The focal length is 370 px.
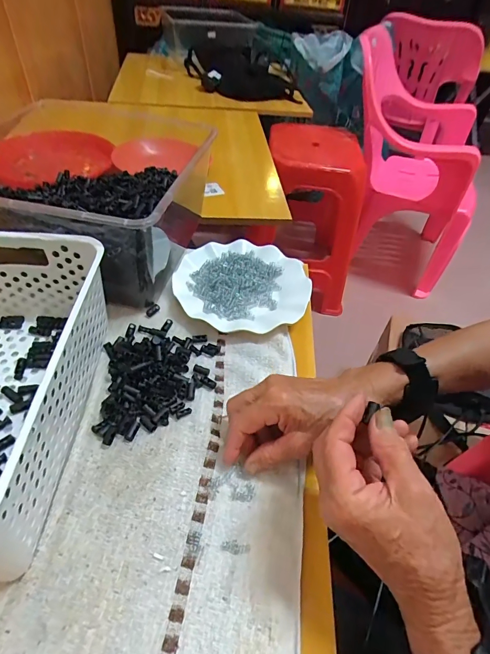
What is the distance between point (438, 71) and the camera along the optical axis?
5.135 feet

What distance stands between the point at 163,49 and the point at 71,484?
1.754 m

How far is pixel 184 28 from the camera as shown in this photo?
1202mm

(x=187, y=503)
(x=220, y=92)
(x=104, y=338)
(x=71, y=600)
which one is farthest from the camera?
(x=220, y=92)

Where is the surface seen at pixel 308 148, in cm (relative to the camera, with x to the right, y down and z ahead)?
(18.0, -50.4, 104.9)

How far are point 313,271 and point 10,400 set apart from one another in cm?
91.1

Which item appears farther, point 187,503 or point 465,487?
point 465,487

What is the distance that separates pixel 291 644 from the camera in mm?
269

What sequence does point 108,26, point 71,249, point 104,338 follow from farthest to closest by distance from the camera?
point 108,26
point 104,338
point 71,249

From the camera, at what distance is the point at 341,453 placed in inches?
10.02

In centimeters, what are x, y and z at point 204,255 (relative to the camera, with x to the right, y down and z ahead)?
(-6.0, -10.5, 54.8)

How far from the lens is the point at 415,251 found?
1.502m

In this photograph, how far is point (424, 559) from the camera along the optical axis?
0.217m

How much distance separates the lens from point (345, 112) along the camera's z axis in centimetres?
157.8

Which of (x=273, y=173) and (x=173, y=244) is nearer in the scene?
(x=173, y=244)

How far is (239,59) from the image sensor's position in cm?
115.3

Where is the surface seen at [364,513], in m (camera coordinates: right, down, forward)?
(0.074, 0.115, 0.229)

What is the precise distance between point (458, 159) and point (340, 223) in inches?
16.96

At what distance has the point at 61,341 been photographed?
31.0 cm

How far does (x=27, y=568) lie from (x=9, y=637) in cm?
4.0

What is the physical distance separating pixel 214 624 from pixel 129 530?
97mm

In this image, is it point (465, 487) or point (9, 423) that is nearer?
point (9, 423)

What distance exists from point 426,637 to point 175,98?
4.768 ft
